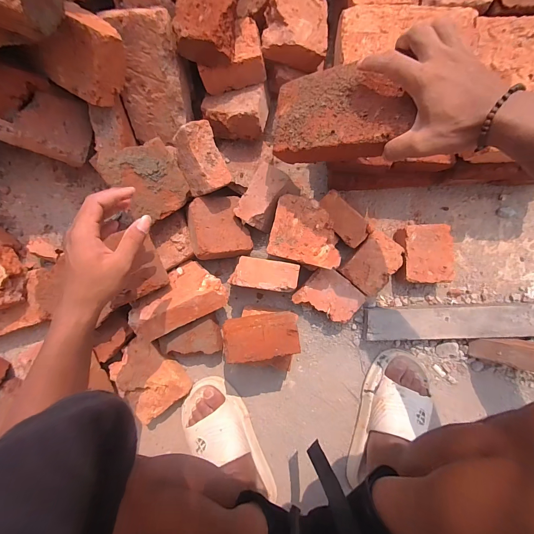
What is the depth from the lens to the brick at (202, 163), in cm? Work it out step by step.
Edge pixels: (185, 124), (214, 191)
Physical size across the view ≈ 11.9 cm
Size in the image = √((214 − 185)² + (191 − 124)²) = 73 px
Focal length ≈ 300 px
Depth = focal length × physical size / size in the image = 300 × 11.9 / 73 = 48.9 cm
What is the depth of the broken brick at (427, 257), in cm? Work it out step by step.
Edge pixels: (393, 239), (453, 239)
Physical size across the view ≈ 11.0 cm
Size in the image = 453 − 393 = 60 px
Depth = focal length × physical size / size in the image = 300 × 11.0 / 60 = 55.0 cm
